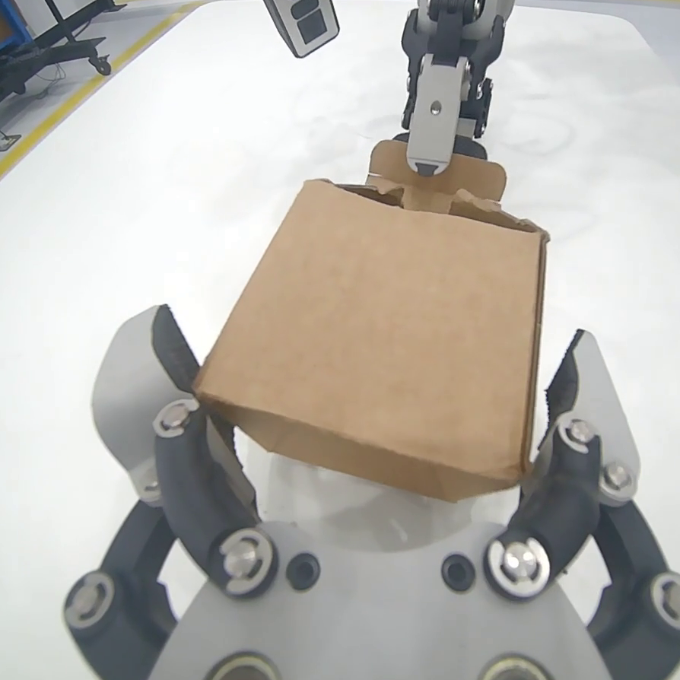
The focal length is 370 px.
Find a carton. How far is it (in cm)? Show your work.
Position in the image: (385, 335)
Endpoints: (253, 273), (537, 351)
Size in the image = sqrt((537 - 253)**2 + (351 - 273)**2) = 295 px
Physical size ~ 8.4 cm
Distance = focal length * physical size / size in the image = 370 * 8.4 / 295 = 10.5 cm
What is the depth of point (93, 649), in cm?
5.2
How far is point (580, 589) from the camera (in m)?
0.128
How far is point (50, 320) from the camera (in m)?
0.201
